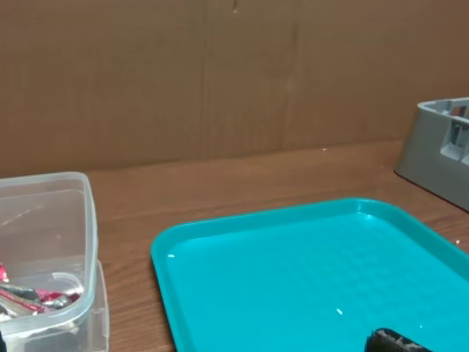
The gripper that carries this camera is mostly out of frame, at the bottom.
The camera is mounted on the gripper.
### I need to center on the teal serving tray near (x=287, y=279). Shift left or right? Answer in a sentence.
The teal serving tray near (x=287, y=279) lies to the gripper's right.

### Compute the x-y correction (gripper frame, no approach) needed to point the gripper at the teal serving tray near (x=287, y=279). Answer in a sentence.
Aligning the claw with the teal serving tray near (x=287, y=279) in gripper coordinates takes 9.8 cm right and 14.9 cm down.

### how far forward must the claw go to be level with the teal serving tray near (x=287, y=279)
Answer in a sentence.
In the gripper's forward direction, the gap from the tips to the teal serving tray near (x=287, y=279) measures 22.8 cm.

